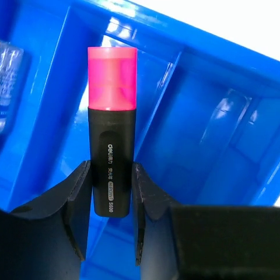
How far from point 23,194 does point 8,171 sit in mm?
50

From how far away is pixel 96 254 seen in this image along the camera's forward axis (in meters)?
0.20

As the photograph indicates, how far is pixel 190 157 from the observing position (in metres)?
0.23

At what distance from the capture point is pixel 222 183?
0.681 feet

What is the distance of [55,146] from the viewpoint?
0.748ft

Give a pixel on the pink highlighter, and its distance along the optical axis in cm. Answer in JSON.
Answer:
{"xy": [110, 117], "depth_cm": 12.2}

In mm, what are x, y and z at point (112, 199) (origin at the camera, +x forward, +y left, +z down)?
(142, 17, 37)

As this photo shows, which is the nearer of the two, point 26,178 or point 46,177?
point 26,178

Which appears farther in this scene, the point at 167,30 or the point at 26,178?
the point at 26,178

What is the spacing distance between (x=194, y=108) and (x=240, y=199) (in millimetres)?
91

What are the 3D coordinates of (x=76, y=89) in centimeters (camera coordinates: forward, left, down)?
(21.8, 6.2, -4.9)

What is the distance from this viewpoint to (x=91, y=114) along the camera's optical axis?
0.12m

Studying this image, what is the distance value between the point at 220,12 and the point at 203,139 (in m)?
0.12

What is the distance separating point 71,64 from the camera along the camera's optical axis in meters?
0.19

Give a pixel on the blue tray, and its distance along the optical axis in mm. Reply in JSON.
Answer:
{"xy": [219, 135], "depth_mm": 226}

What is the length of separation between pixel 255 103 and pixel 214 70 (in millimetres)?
60

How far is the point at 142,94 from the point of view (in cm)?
22.0

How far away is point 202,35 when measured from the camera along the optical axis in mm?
135
